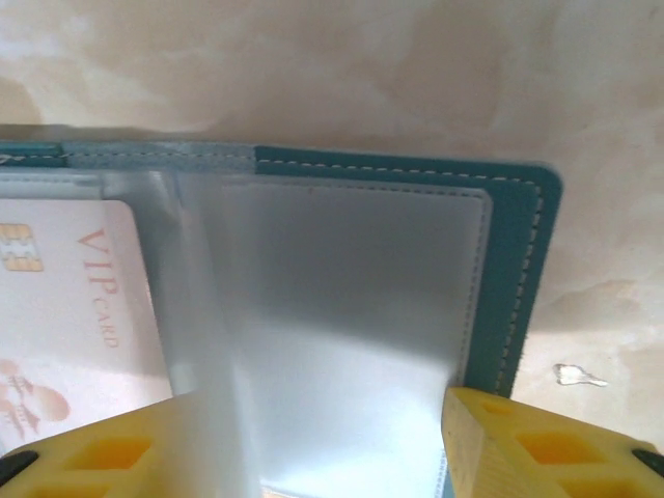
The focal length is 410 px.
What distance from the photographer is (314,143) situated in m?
0.09

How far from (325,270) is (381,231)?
15 millimetres

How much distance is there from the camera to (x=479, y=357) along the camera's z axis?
0.10 metres

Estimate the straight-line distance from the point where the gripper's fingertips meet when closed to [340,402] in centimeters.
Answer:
1.4

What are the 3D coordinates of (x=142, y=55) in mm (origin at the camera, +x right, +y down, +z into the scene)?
(-38, -40, 81)

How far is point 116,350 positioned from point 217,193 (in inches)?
1.87

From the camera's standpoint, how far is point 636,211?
92 mm

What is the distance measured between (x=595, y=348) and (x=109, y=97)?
0.435ft

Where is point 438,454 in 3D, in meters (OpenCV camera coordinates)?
(0.029, 0.054, 0.109)

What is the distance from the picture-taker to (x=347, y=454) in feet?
0.37

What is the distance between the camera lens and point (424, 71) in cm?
8.1

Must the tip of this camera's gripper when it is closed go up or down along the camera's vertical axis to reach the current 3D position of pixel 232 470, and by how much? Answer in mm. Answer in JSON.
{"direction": "down", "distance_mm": 27}

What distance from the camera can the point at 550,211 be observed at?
0.09 meters

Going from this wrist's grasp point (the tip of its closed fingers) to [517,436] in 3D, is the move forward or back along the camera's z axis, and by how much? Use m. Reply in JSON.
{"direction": "back", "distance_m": 0.025}

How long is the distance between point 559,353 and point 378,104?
8.2 cm

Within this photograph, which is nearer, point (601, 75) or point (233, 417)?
point (601, 75)

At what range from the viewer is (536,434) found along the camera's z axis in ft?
0.23

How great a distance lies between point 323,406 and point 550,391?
0.07m

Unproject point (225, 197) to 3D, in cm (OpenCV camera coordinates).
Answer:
(-2.3, -1.2, 8.9)

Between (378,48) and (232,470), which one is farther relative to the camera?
(232,470)

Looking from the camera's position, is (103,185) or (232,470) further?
(232,470)

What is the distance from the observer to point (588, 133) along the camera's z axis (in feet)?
0.28

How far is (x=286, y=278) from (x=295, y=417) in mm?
42

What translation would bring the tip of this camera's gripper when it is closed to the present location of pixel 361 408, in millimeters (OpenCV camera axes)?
(7, 5, 13)

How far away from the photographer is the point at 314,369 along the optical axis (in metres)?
0.10
